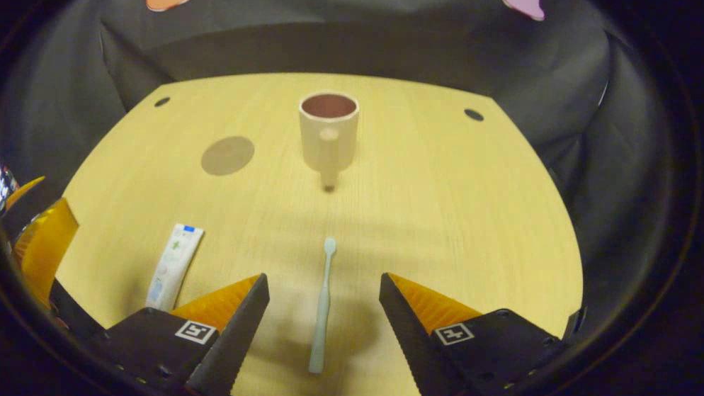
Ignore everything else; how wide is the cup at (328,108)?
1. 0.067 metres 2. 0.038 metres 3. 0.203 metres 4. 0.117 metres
1
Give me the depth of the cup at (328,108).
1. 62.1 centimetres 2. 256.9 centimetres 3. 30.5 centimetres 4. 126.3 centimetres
3
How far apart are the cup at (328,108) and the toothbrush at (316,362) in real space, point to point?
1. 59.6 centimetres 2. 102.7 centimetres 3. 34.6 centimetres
3
